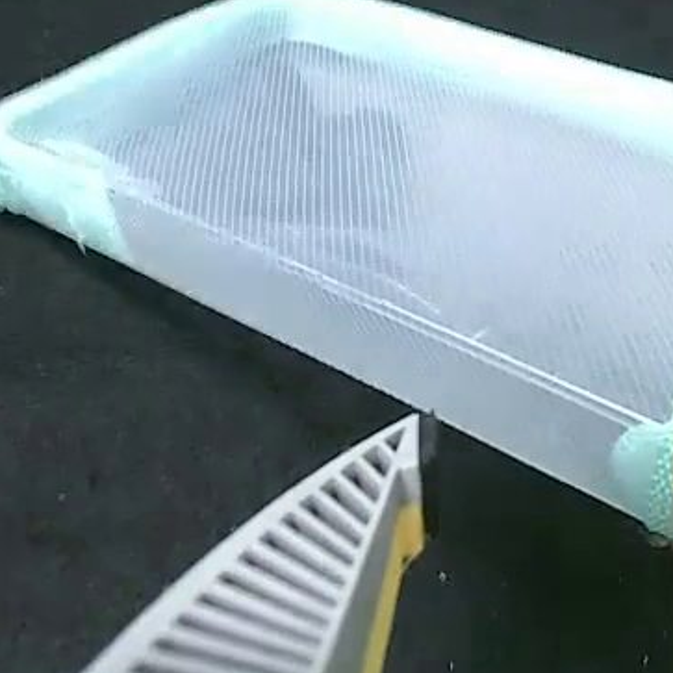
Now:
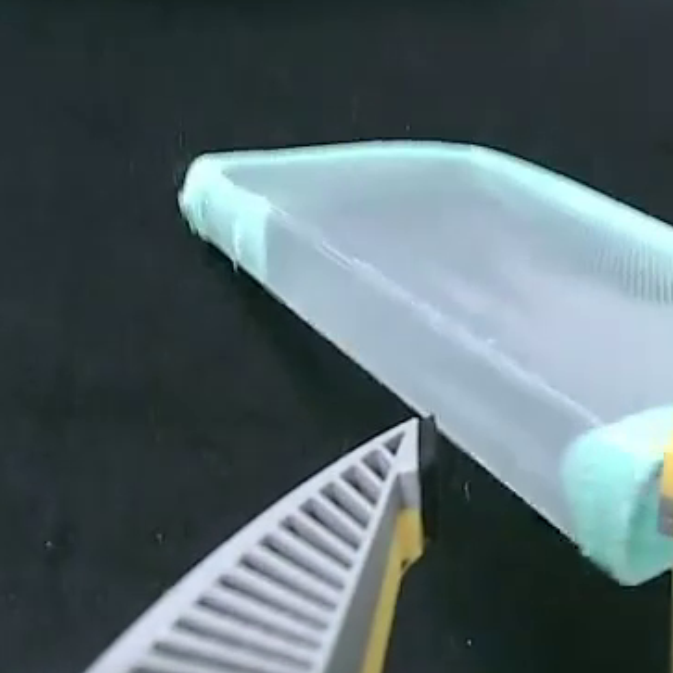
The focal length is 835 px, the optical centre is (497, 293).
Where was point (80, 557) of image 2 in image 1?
out of view
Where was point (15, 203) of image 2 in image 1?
out of view
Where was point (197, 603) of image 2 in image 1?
on the gripper
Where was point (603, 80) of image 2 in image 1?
out of view
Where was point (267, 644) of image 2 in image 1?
on the gripper
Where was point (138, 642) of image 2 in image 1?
on the gripper
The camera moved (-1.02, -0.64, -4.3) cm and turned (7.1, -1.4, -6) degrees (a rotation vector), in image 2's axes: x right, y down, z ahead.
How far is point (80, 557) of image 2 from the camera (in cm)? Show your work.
In image 1: out of view, so can't triangulate
Depth ≈ 24.5 cm
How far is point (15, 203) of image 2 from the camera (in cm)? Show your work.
In image 1: out of view, so can't triangulate
Depth ≈ 33.8 cm
